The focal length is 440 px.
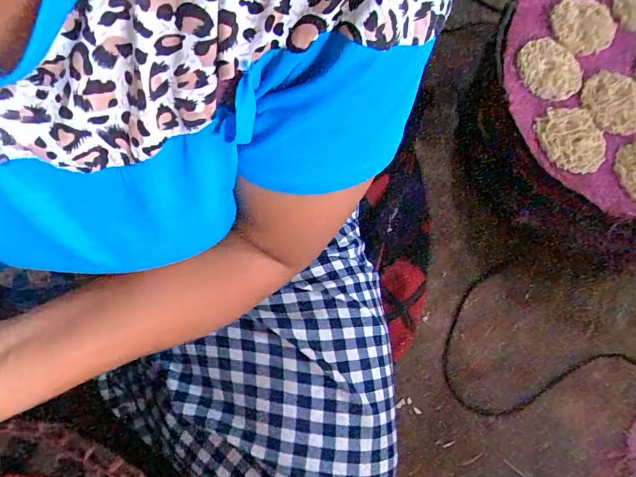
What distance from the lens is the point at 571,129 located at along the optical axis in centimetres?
46.4

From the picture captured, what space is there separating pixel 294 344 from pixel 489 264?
0.28m

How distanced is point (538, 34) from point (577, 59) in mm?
55

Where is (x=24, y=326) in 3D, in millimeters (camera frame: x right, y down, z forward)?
(-179, 54, 265)

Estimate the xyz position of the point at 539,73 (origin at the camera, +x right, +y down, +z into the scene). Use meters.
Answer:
(0.244, -0.182, 0.480)

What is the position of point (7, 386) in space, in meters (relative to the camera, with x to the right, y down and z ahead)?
(-0.178, 0.085, 0.250)

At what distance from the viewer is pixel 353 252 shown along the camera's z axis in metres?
0.43

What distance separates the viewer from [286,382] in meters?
0.37

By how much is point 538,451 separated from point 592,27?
0.49 m

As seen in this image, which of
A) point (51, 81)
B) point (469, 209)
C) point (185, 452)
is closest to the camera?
point (51, 81)

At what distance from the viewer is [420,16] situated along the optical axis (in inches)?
7.36

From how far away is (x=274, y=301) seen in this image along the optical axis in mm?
390

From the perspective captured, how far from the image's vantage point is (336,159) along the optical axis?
0.786 ft

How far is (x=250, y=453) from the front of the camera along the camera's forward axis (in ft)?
1.19

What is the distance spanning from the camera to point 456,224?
559 millimetres

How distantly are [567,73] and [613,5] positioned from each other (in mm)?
109

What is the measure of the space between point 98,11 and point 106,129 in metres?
0.05

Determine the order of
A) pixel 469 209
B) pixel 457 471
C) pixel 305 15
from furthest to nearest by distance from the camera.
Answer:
pixel 469 209, pixel 457 471, pixel 305 15

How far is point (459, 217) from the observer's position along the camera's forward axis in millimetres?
556

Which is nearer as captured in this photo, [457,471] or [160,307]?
[160,307]

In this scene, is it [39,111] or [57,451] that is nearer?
[39,111]

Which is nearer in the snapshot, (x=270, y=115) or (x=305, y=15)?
(x=305, y=15)

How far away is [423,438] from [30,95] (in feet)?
1.62
